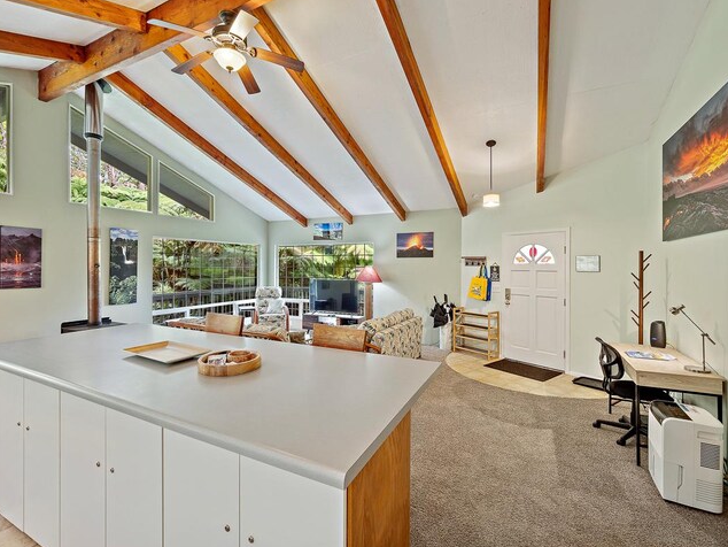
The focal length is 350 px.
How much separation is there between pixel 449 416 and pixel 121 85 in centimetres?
554

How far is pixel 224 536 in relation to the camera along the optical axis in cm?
110

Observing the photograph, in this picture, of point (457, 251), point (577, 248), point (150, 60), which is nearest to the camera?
point (150, 60)

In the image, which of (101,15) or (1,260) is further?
(1,260)

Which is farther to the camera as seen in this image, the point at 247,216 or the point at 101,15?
the point at 247,216

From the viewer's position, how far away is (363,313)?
725 cm

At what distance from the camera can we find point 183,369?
1.70 metres

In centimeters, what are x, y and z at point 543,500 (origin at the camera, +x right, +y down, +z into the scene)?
(118, 148, 225)

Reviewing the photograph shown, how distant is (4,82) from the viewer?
13.8 feet

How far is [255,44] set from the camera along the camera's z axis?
3.56 m

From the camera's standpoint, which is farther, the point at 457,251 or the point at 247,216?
the point at 247,216

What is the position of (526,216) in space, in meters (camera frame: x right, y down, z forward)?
(2.56, -0.90, 5.45)

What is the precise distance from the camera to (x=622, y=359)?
2.98 meters

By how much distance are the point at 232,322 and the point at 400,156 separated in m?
3.48

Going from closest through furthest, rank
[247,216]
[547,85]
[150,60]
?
1. [547,85]
2. [150,60]
3. [247,216]

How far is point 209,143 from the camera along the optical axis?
219 inches

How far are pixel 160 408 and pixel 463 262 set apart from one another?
5.80m

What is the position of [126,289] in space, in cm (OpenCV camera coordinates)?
(-381, 25, 555)

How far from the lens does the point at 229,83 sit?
414 centimetres

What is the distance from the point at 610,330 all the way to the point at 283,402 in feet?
16.1

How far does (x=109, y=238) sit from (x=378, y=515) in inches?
231

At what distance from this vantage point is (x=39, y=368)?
1.68m

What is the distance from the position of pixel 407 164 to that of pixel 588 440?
4.04 m
